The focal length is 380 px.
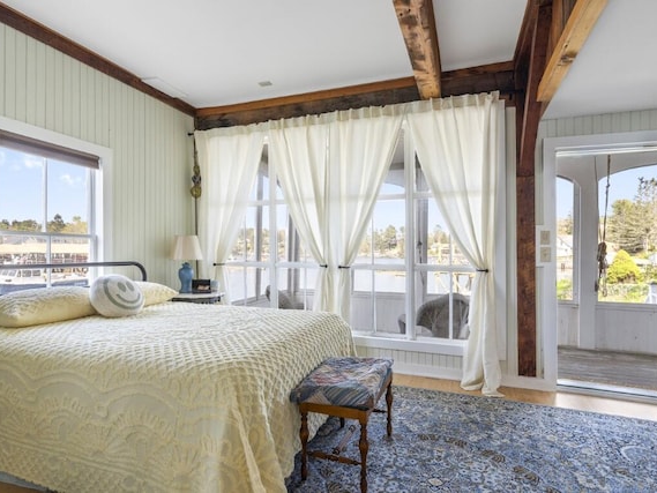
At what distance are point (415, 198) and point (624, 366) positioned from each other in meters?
3.00

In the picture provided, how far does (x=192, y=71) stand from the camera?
11.1 feet

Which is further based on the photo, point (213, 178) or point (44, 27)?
point (213, 178)

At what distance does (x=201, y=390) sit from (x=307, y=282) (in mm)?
2611

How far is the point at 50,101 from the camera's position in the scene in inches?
113

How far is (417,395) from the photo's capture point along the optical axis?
2.98m

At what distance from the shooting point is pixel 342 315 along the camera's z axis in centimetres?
362

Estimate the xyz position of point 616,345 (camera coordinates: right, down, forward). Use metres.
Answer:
(3.56, 1.23, 4.58)

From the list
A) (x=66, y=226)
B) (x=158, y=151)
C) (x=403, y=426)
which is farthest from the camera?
(x=158, y=151)

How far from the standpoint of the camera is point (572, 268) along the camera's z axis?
4878mm

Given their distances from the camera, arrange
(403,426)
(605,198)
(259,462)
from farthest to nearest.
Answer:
(605,198), (403,426), (259,462)

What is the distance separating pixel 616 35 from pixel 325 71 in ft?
6.98

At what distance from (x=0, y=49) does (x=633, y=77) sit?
4156 millimetres

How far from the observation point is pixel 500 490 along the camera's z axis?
1825 mm

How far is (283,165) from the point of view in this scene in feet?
12.6

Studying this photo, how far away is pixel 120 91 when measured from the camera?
343 cm

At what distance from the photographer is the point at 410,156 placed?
353 centimetres

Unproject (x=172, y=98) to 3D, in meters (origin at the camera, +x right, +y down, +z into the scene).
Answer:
(-1.62, -1.54, 4.00)

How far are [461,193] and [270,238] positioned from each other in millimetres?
2007

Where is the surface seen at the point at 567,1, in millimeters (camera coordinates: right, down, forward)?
(1232, -1260, 1912)

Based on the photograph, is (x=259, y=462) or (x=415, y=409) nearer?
(x=259, y=462)

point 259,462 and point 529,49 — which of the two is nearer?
point 259,462

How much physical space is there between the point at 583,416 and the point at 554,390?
507 mm
